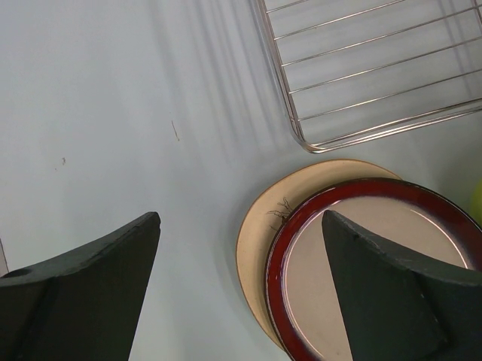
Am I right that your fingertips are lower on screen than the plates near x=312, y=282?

no

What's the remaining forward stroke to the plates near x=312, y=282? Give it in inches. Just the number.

1.1

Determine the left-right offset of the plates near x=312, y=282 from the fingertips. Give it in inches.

right: 2.8

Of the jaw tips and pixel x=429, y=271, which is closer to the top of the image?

the jaw tips

